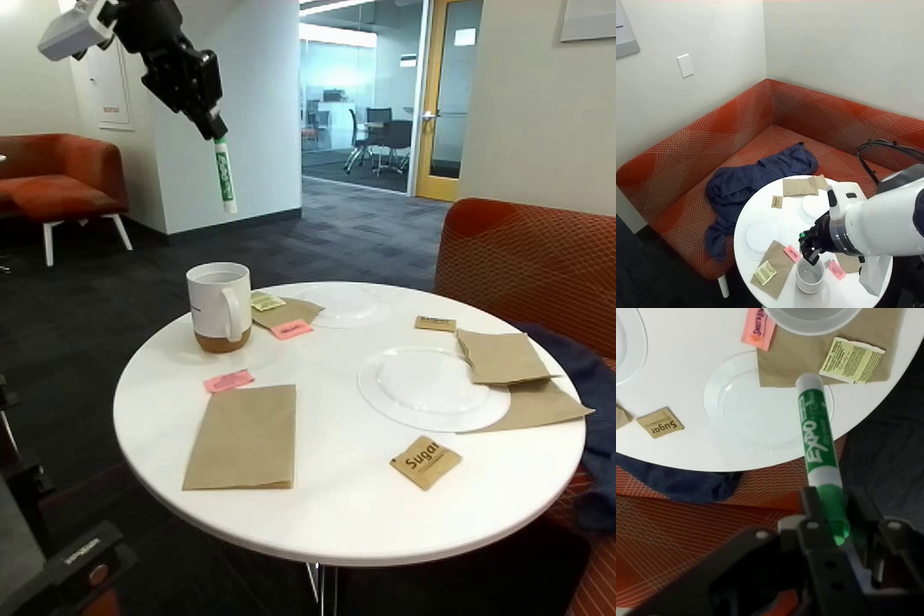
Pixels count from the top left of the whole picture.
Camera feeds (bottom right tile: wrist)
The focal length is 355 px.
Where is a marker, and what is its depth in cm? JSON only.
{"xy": [817, 432], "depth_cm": 20.0}
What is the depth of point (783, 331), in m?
0.414
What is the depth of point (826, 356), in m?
0.436
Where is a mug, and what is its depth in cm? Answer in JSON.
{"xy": [816, 326], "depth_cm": 30.3}
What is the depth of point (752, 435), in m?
0.554
